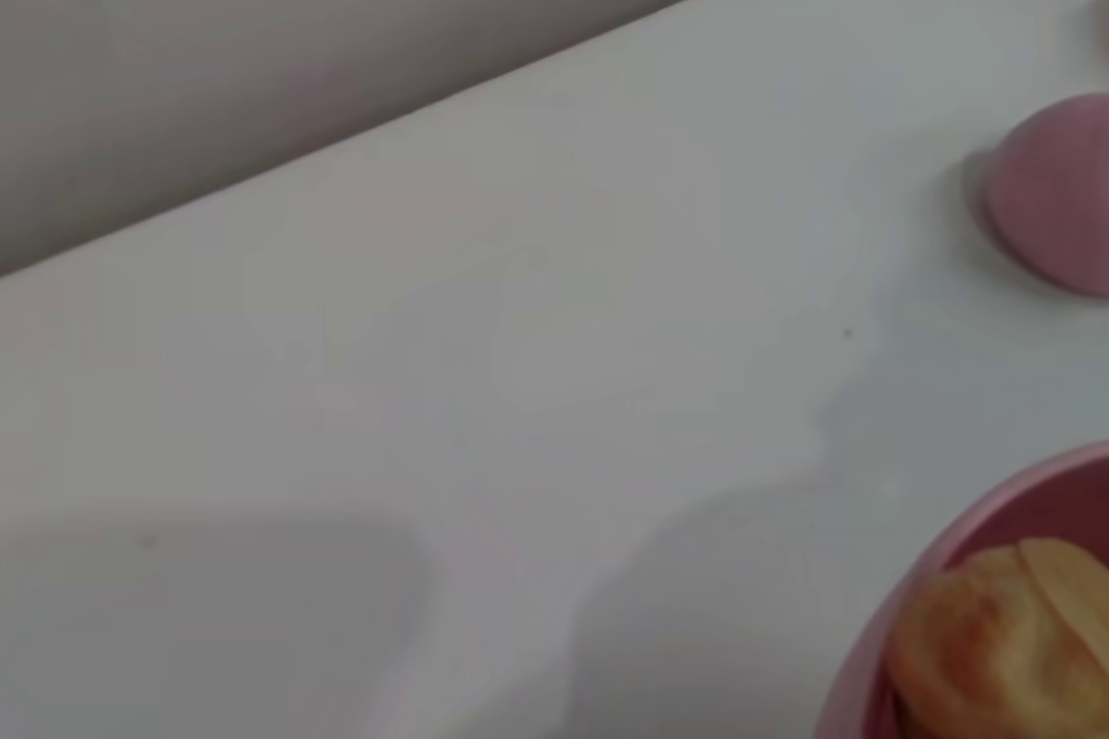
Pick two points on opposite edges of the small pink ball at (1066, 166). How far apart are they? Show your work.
True size: about 5.7 cm
Edge pixels: (1066, 100), (1066, 287)
Size in the image = 287 - 100 = 187 px
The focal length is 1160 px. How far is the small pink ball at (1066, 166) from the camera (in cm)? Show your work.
Distance from the camera = focal length * true size / size in the image = 1160 * 5.7 / 187 = 35.4 cm
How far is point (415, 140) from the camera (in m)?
0.356
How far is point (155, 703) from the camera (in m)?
0.252
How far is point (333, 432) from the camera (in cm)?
29.5
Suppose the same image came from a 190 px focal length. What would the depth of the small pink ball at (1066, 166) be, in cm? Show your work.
Distance from the camera = focal length * true size / size in the image = 190 * 5.7 / 187 = 5.8 cm
